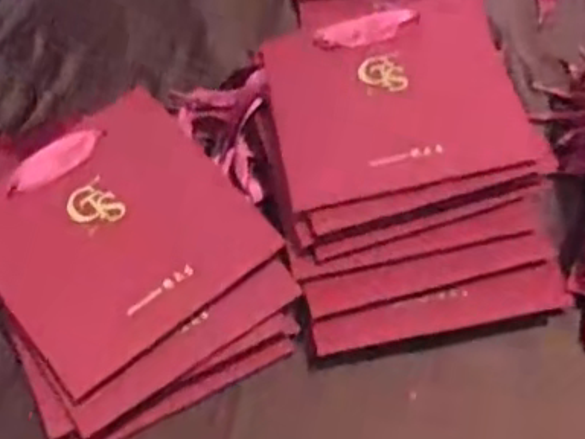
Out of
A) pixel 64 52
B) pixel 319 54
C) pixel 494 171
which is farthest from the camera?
pixel 64 52

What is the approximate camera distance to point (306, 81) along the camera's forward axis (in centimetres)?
54.0

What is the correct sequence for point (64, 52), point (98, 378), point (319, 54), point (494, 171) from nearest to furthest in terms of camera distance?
point (98, 378) → point (494, 171) → point (319, 54) → point (64, 52)

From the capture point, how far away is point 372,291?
49.7cm

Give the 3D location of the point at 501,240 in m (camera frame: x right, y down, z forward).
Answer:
(0.119, 0.012, 0.505)

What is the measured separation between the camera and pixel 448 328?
501 mm

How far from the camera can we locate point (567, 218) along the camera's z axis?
565mm

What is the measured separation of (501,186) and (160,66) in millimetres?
306

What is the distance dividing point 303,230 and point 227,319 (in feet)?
0.213

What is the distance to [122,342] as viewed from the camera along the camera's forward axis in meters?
0.463

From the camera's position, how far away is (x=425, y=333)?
0.500 m

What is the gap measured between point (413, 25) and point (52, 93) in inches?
10.93

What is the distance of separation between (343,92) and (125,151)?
0.136 meters

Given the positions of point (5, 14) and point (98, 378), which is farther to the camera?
point (5, 14)

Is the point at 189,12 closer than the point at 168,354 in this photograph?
No

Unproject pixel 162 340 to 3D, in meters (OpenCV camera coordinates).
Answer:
(-0.070, 0.065, 0.469)

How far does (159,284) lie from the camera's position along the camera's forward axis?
0.483 m

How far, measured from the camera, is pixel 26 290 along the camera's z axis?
18.51 inches

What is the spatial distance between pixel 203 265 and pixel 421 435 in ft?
0.491

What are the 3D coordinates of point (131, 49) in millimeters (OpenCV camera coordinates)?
(-128, -136, 696)

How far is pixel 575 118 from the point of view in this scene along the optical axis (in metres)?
0.605

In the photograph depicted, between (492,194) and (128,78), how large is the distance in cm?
31.2

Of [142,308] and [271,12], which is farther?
[271,12]
